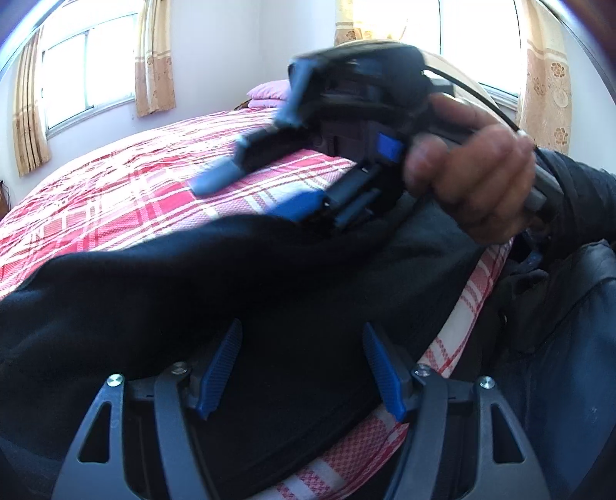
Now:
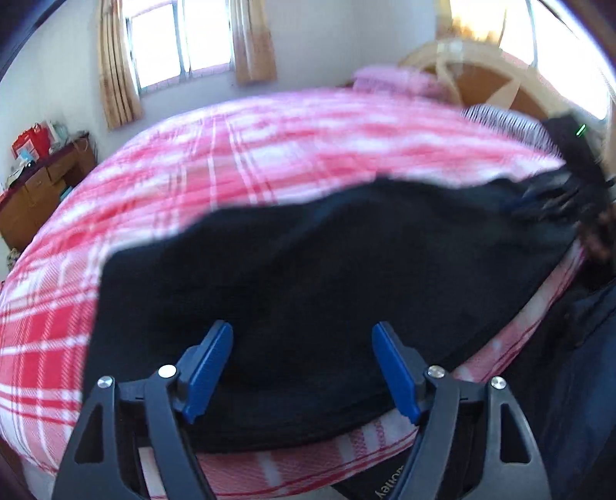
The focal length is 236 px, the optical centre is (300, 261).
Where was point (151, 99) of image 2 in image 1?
[57, 140]
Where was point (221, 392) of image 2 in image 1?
on the gripper
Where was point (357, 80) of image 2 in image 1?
[252, 100]
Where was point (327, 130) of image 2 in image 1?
[188, 156]
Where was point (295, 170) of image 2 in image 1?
[124, 215]
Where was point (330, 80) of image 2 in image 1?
[228, 103]
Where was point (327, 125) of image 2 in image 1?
[192, 151]
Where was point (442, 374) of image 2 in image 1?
on the gripper
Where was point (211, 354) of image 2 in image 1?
on the gripper
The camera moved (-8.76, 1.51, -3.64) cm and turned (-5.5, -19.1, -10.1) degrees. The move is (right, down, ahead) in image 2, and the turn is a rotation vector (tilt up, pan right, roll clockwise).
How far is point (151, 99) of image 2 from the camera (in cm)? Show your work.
Same point in image 1: (57, 140)
Lens distortion: too large to triangulate
Depth ~ 143.9 cm
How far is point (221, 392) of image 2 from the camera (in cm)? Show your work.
Same point in image 1: it moves with the camera, so can't triangulate
Depth ~ 9.3 cm
